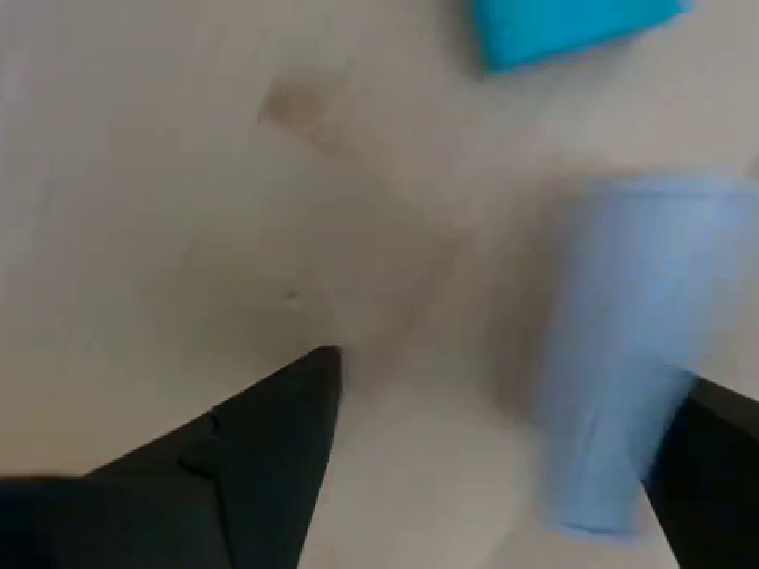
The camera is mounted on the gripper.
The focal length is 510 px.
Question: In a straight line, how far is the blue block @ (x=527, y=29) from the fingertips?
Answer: Something like 65 millimetres.

